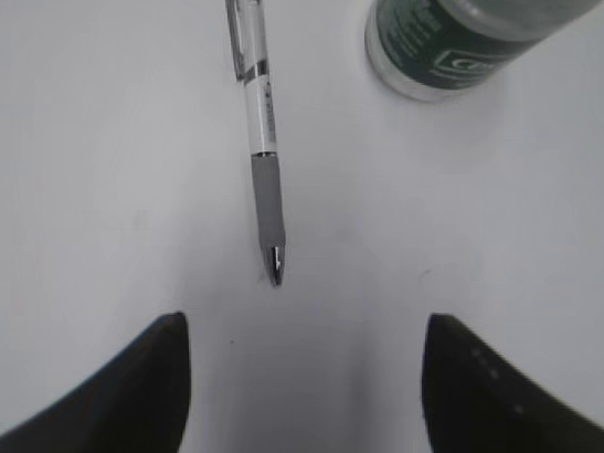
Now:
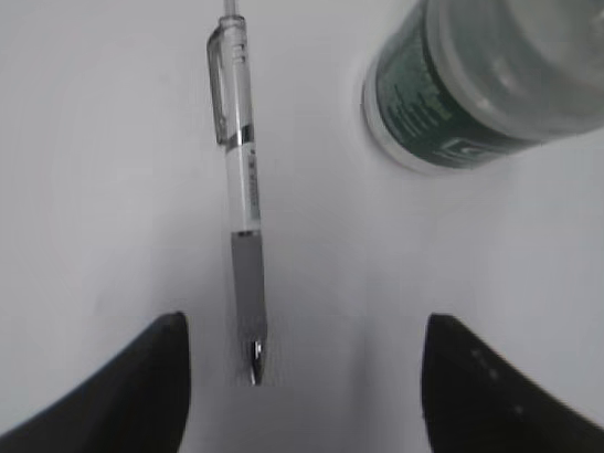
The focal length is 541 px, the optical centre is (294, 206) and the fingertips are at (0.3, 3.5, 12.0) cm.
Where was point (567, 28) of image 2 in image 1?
out of view
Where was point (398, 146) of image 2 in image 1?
[399, 73]
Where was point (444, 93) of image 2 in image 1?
[434, 4]
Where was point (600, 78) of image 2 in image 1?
out of view
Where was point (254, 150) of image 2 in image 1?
[270, 82]
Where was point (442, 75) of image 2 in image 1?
out of view
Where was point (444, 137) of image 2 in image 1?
[437, 51]
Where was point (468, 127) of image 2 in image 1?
[458, 35]
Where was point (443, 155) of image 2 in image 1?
[438, 73]
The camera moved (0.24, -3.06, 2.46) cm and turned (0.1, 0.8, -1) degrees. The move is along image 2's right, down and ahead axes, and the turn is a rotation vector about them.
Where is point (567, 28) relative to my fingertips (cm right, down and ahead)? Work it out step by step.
Match in image 1: out of view, so can't triangulate
Depth ≈ 10.4 cm
Right of the camera = (x - centre x) × depth / focal length = (567 - 294) × 10.4 / 541 = 5.2 cm
Down from the camera = (y - centre y) × depth / focal length = (28 - 206) × 10.4 / 541 = -3.4 cm
Offset = (right, down, depth) - fingertips = (5.2, -3.4, 10.4) - (0.3, 3.5, 12.0) = (4.9, -6.9, -1.6) cm
If I closed now, would that point be between the fingertips? no
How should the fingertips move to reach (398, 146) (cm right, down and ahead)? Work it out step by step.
Match in image 1: (399, 73)
Lens distortion: small
With the camera's turn undone = (399, 73) rotated by (-0.1, -0.8, 1) degrees = (393, 76)
Shift in y = 76 - 146 = -70 px
Pixels from centre = 76 - 206 = -130 px
Depth = (focal length × move down - pixels from centre × move ahead) / shift = (541 × (-3.06) - (-130) × 2.46) / (-70) = (-1655.46 - (-319.8)) / (-70) = -1335.66 / (-70) = 19.1 cm
Right of the camera = (x - centre x) × depth / focal length = (398 - 294) × 19.1 / 541 = 3.7 cm
Down from the camera = (y - centre y) × depth / focal length = (146 - 206) × 19.1 / 541 = -2.1 cm
Offset = (right, down, depth) - fingertips = (3.7, -2.1, 19.1) - (0.3, 3.5, 12.0) = (3.4, -5.6, 7.1) cm
If I closed now, would that point be between the fingertips? no
